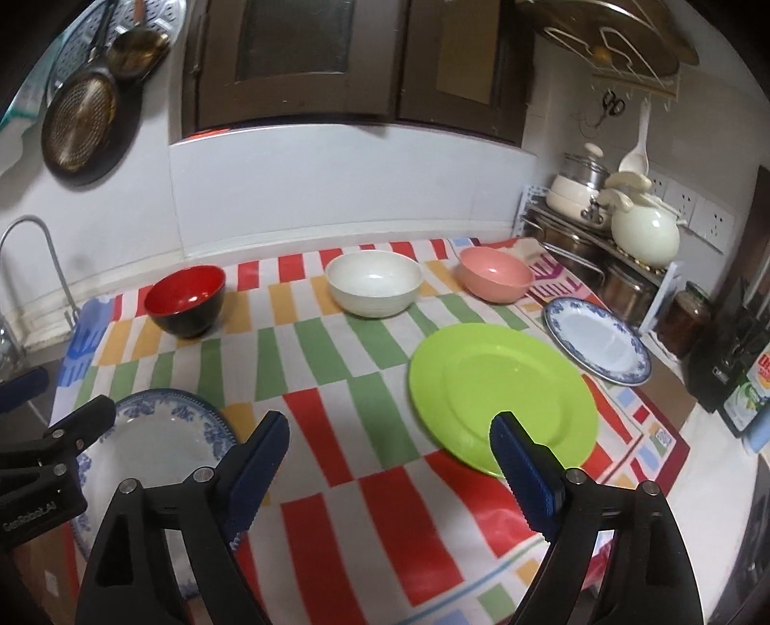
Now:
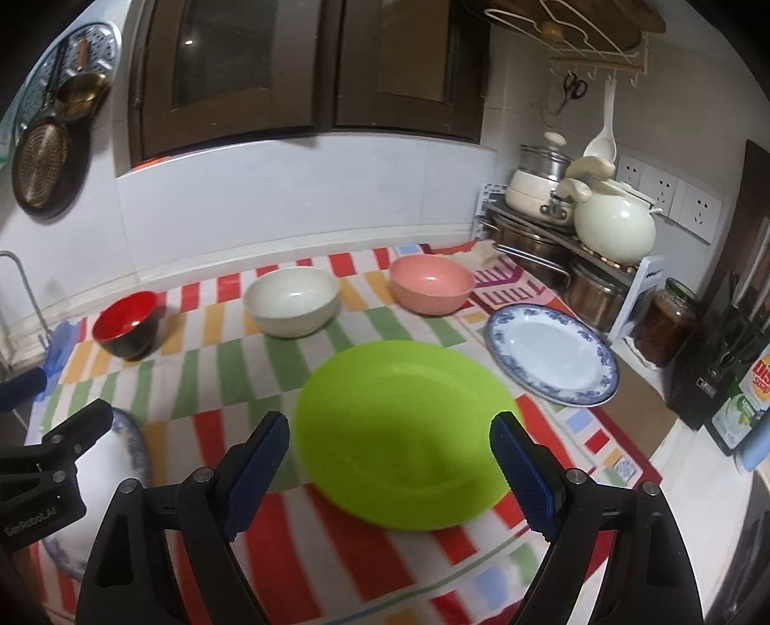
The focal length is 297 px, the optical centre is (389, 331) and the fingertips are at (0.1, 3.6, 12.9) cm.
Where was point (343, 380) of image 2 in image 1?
[443, 358]
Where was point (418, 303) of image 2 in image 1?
[487, 291]
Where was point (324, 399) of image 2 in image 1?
[427, 375]
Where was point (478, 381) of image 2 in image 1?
[551, 361]
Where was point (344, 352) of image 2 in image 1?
[435, 333]
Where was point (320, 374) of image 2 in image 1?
[418, 352]
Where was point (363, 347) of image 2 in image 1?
[449, 329]
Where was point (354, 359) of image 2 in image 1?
[447, 339]
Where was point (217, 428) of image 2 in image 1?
[317, 406]
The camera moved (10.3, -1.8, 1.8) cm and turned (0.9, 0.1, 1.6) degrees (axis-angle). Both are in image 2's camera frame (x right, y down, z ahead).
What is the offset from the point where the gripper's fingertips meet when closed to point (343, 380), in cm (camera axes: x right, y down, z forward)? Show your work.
Match in image 1: (443, 358)
Lens distortion: small
With the camera's turn undone = (443, 358) rotated by (-0.9, -0.1, -1.6) degrees = (443, 361)
Shift in x = 443 - 343 = 100 px
Pixels from centre = 443 - 389 = 54 px
Depth = (focal length * move right - pixels from centre * move ahead) / shift = (297 * 10.3 - 54 * 1.8) / 100 = (3059.1 - 97.2) / 100 = 2961.9 / 100 = 29.6 cm
Right of the camera = (x - centre x) * depth / focal length = (343 - 389) * 29.6 / 297 = -4.6 cm
Down from the camera = (y - centre y) * depth / focal length = (380 - 331) * 29.6 / 297 = 4.9 cm
Offset = (right, down, depth) - fingertips = (-4.6, 4.9, 29.6) - (0.1, 3.6, 12.9) = (-4.7, 1.3, 16.7) cm
Between the fingers? no
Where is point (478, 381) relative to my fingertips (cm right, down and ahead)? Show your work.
Match in image 1: (551, 361)
Lens distortion: too large to triangulate
Estimated depth ~ 30.2 cm
Right of the camera ~ 9.4 cm
Down from the camera ~ 5.3 cm
Offset = (right, down, depth) - fingertips = (9.4, 5.3, 30.2) - (0.1, 3.6, 12.9) = (9.3, 1.7, 17.3) cm
Between the fingers? no
